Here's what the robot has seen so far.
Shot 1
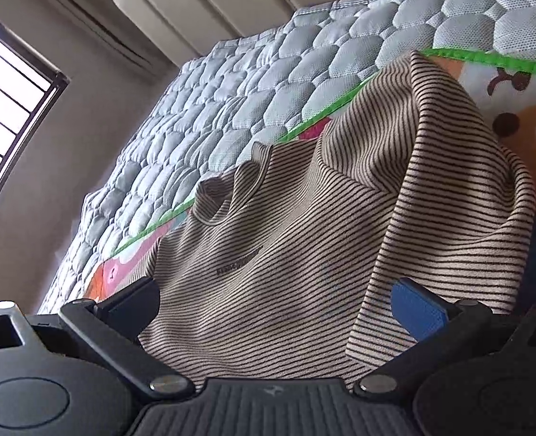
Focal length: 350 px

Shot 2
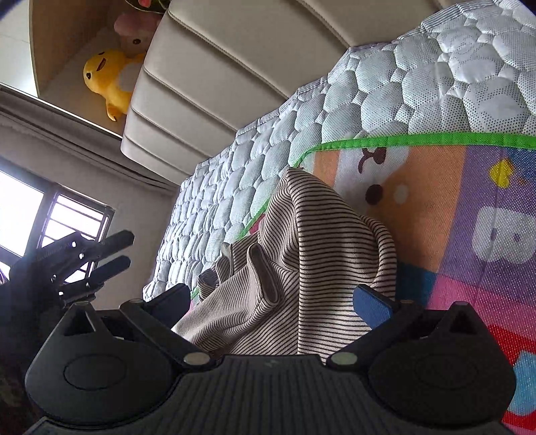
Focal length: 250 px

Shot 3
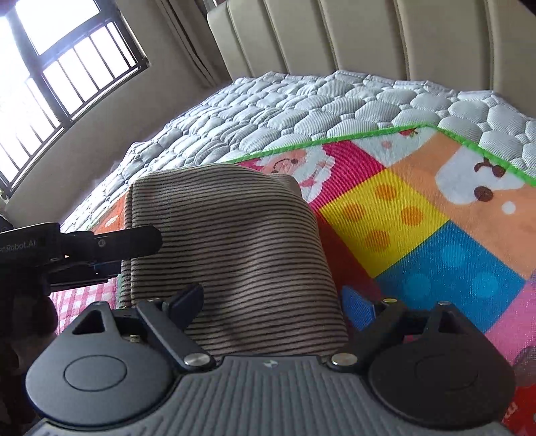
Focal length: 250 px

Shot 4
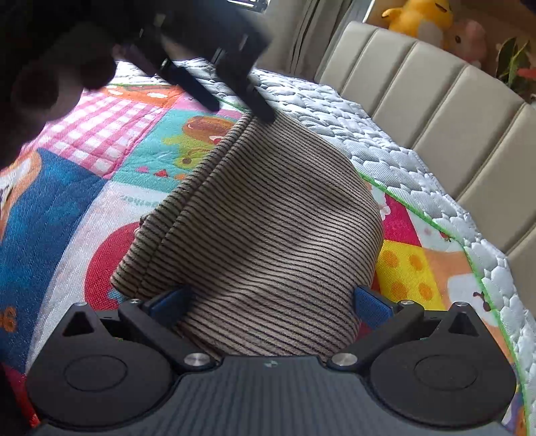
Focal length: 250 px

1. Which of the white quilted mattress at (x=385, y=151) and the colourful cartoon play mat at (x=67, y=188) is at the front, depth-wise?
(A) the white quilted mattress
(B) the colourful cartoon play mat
(B)
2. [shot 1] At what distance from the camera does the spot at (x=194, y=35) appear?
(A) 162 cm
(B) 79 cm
(B)
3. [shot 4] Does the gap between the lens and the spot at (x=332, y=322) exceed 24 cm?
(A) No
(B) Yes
(A)
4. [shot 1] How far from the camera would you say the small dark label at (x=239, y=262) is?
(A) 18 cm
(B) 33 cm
(B)
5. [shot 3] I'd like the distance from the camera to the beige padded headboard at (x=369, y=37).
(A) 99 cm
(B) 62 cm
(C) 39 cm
(C)
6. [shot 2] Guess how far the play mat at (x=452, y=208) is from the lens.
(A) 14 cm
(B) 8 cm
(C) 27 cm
(A)
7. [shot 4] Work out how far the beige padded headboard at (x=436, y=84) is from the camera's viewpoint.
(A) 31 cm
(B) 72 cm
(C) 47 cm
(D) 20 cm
(C)
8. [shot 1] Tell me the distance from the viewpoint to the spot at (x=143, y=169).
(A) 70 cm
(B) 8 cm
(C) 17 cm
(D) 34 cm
(A)
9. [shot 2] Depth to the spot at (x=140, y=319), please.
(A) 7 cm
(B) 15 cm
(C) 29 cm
(A)
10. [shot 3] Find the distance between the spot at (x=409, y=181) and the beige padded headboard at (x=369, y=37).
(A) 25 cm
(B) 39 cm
(B)
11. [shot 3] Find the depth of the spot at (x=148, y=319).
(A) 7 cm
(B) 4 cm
(A)
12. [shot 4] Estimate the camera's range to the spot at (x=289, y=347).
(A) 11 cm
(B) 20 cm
(A)
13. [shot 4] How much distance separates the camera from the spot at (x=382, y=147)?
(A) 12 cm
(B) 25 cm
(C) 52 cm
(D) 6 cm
(C)
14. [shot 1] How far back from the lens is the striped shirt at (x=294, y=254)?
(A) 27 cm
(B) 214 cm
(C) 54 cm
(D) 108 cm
(A)
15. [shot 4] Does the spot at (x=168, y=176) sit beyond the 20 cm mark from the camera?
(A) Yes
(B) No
(A)
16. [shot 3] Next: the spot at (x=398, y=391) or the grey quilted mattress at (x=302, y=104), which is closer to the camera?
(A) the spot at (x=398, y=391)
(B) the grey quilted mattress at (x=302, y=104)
(A)
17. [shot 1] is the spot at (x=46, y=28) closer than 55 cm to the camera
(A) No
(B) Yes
(A)
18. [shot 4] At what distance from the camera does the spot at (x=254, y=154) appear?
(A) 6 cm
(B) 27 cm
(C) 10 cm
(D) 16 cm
(D)
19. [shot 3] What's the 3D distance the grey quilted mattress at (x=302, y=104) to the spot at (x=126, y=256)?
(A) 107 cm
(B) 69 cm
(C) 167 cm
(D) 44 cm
(D)
